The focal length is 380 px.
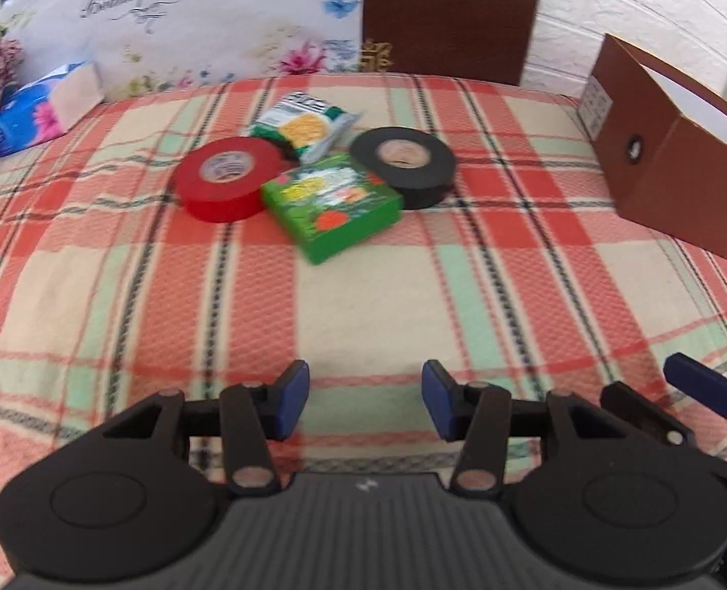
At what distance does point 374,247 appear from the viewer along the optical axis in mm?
216

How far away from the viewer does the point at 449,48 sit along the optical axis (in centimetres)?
36.4

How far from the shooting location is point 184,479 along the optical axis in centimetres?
5.6

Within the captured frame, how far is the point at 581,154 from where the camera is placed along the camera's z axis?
297mm

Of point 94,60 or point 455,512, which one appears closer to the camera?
point 455,512

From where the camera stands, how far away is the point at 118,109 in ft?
1.046

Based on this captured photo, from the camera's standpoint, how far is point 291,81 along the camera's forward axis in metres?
0.342

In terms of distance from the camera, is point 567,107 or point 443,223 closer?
point 443,223

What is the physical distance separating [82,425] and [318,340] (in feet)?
0.416

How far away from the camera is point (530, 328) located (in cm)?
19.0

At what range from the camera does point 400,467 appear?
14.4cm

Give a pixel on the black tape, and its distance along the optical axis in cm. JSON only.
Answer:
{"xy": [403, 166], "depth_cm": 24.1}

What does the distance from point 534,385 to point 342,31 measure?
1.277ft

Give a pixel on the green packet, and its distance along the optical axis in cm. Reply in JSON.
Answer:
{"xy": [334, 204], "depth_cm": 20.4}

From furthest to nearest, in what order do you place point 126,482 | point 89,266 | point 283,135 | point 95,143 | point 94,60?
point 94,60, point 95,143, point 283,135, point 89,266, point 126,482

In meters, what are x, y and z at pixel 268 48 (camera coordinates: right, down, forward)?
(-0.107, -0.272, 0.346)

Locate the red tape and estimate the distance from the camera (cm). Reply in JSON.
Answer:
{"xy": [224, 176], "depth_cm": 22.3}

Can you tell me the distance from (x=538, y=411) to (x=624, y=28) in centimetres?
57.6

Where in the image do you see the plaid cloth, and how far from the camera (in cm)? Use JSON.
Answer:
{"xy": [374, 307], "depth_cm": 19.1}

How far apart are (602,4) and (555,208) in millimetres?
373

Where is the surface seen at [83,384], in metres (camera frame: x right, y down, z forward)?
(-0.141, 0.047, 0.148)
